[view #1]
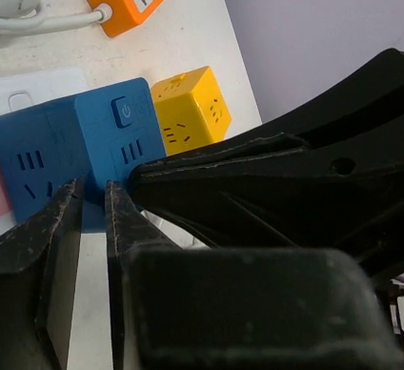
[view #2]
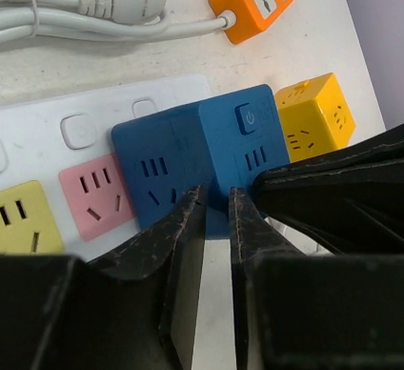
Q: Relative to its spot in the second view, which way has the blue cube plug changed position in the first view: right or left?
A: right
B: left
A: B
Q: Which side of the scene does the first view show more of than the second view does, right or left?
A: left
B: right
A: B
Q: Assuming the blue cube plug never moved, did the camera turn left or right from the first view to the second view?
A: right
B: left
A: B
